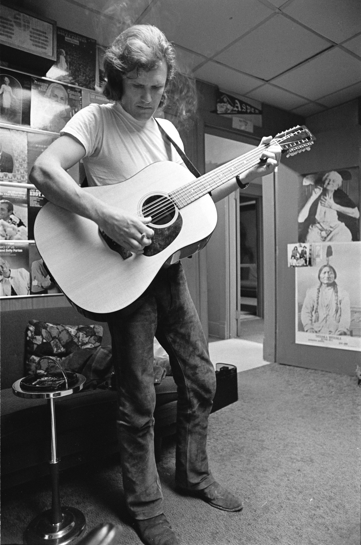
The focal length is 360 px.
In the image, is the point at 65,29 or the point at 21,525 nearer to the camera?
the point at 21,525

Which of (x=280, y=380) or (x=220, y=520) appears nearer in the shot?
(x=220, y=520)

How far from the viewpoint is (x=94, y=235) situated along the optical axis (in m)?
0.90

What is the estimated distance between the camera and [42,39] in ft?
4.44

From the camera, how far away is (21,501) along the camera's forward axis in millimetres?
1108

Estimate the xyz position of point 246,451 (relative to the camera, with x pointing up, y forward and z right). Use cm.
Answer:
(-71, 142, 26)

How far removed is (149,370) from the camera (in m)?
0.97

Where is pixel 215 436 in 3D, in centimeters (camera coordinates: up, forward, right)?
(-71, 156, 15)

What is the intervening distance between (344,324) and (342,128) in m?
1.32

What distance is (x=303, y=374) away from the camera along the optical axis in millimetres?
2385

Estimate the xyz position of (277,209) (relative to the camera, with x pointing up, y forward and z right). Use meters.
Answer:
(0.40, 2.27, 0.61)

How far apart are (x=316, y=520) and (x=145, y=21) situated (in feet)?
4.89

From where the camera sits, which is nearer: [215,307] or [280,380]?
[215,307]

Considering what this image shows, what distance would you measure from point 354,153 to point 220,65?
526 mm

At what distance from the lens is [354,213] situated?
155 cm

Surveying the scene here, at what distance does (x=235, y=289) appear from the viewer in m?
2.02

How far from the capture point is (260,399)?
200 cm

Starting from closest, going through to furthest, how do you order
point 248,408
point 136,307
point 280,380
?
point 136,307 < point 248,408 < point 280,380

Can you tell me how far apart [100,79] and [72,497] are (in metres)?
1.31

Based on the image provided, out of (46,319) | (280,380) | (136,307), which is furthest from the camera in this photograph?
(280,380)

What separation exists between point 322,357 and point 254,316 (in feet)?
2.02

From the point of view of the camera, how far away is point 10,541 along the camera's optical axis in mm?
814

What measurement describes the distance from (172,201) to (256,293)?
173 centimetres
